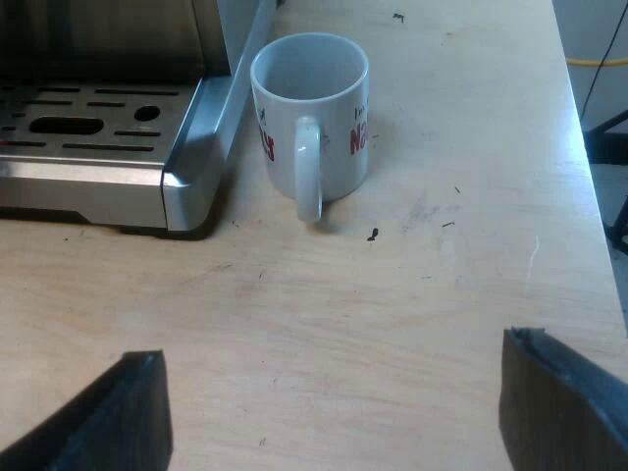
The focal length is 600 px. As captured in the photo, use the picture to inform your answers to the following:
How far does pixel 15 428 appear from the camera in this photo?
0.353m

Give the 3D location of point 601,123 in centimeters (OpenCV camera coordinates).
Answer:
(58.3, -25.8, 126.3)

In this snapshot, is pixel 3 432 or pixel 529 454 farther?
pixel 3 432

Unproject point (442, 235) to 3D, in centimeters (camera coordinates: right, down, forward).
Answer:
(8.7, -0.8, 43.5)

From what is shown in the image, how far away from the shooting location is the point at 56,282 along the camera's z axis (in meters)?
0.421

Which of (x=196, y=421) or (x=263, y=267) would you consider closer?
(x=196, y=421)

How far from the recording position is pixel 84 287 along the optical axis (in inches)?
16.43

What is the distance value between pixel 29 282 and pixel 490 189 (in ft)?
1.124

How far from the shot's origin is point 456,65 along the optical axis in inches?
22.45

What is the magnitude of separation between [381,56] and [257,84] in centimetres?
22.2

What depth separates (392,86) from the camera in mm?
552

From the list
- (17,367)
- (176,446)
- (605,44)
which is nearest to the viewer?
(176,446)

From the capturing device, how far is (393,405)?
0.352 metres

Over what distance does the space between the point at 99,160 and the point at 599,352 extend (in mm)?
348

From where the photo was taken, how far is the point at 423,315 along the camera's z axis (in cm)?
39.2

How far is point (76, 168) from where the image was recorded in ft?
1.358

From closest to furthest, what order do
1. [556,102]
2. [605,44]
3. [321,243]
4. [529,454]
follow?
1. [529,454]
2. [321,243]
3. [556,102]
4. [605,44]

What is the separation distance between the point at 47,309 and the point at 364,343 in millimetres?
214

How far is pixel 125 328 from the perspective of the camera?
0.395 meters

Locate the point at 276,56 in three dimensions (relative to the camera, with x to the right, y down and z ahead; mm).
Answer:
(-34, -137, 435)

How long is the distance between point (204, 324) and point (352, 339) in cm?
9.8

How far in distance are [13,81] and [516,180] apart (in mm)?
406

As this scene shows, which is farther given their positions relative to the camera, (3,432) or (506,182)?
(506,182)
